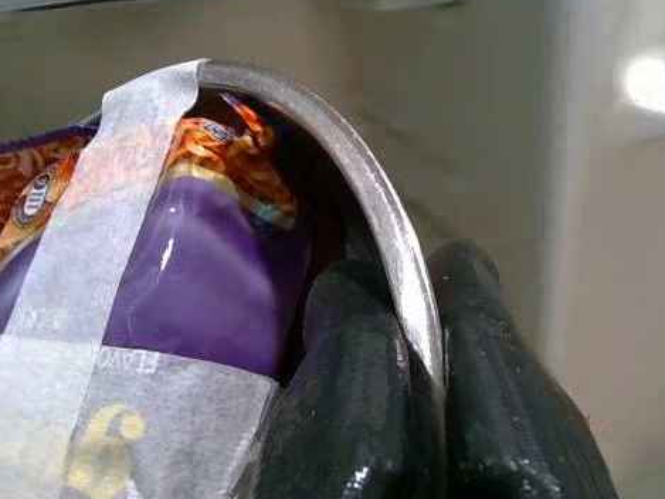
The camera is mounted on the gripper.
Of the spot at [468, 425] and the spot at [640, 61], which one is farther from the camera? spot at [640, 61]
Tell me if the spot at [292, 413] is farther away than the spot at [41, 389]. No.
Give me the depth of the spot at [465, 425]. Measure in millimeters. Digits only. 60
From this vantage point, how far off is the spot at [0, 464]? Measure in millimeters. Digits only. 105
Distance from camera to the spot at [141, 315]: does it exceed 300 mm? No.
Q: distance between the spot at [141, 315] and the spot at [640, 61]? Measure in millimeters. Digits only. 191
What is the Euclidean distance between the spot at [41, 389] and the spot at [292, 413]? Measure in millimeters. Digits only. 63
